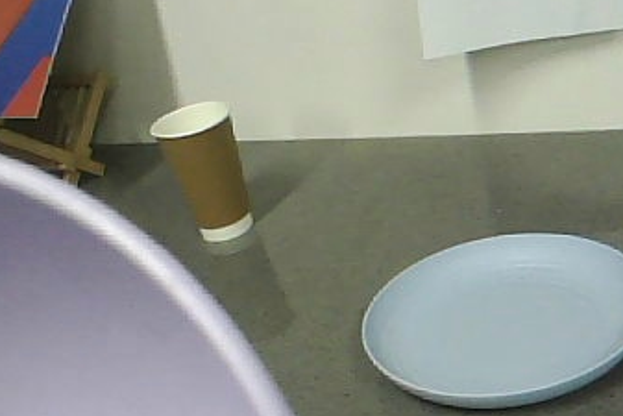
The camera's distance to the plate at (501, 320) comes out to 74.5 cm.
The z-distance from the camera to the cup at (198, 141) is 94.0 cm.
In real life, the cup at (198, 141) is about 15.1 cm long.
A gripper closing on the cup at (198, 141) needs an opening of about 6.7 cm.
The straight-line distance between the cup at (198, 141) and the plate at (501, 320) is 38.9 cm.
